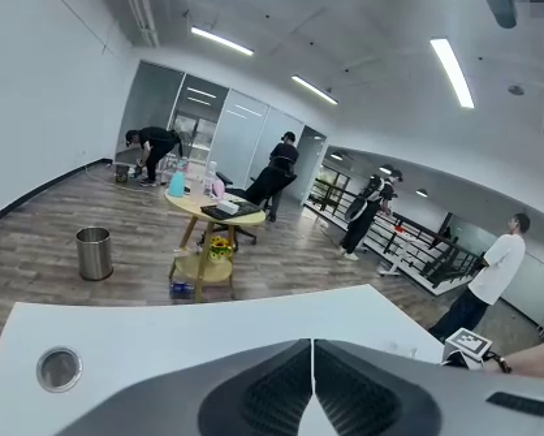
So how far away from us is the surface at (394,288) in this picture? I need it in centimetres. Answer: 239
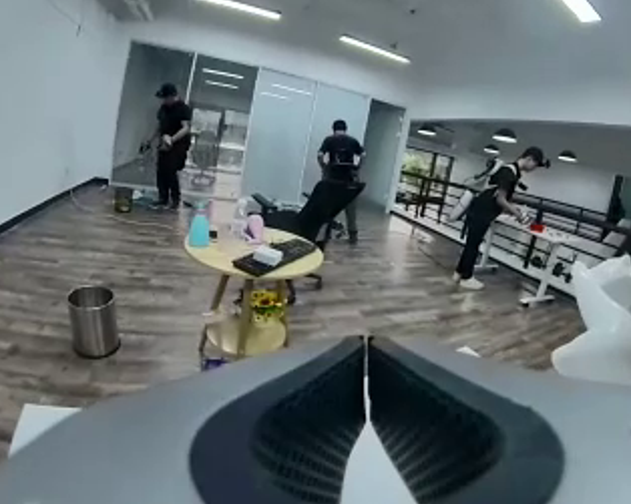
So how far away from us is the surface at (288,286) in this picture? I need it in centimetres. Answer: 243
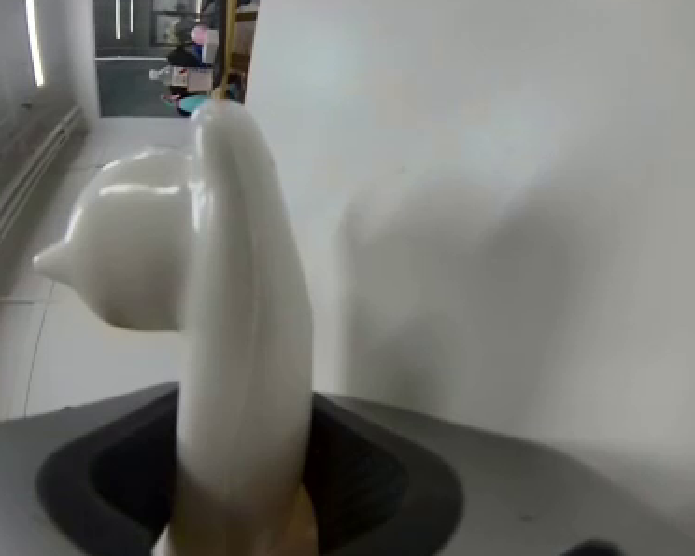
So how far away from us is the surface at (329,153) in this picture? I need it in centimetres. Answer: 14
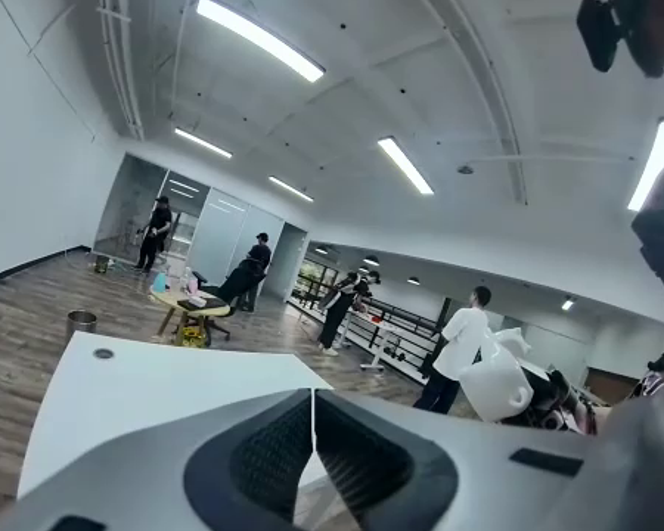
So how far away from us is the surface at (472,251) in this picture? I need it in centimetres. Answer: 350
